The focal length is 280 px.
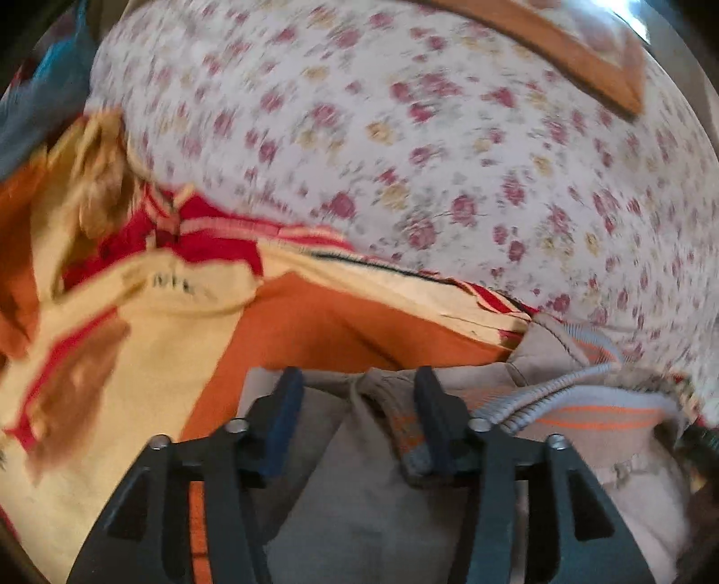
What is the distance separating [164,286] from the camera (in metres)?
0.16

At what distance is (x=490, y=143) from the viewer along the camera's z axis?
217mm

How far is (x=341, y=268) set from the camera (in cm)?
23.0

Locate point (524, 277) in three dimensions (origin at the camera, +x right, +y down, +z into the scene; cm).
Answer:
(17.1, -2.4, 24.9)

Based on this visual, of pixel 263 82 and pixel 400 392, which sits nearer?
pixel 400 392

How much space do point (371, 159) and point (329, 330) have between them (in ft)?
0.52

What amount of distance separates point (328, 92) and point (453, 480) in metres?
0.31

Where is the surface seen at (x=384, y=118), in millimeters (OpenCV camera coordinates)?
(23, -172, 219)

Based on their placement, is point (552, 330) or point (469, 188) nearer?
point (552, 330)

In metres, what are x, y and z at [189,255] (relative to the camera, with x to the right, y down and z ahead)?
(-0.151, -0.040, 0.210)

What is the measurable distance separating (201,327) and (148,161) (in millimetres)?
264

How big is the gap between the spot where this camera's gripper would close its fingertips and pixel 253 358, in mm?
68

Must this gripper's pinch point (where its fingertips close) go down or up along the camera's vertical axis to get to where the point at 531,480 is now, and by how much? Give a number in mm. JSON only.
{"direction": "down", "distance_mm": 22}

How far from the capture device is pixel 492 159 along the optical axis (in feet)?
0.72

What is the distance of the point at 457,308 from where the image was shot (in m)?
0.24

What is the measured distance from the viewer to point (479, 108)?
0.685 feet

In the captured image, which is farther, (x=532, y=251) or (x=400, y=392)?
(x=532, y=251)

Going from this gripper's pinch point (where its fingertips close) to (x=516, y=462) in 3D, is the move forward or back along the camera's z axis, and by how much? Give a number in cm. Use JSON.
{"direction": "back", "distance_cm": 6.9}

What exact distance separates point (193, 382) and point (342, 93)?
10.85 inches

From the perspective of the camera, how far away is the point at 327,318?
0.20 metres

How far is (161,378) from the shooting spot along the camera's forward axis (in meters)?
0.12

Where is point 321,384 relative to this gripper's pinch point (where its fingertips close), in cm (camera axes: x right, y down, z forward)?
(-2.0, 0.9, 1.0)

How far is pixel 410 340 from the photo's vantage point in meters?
0.20

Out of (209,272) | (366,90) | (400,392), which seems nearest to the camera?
(400,392)

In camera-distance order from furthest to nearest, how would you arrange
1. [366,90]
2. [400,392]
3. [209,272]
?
[366,90] → [209,272] → [400,392]

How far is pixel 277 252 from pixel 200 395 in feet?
0.45
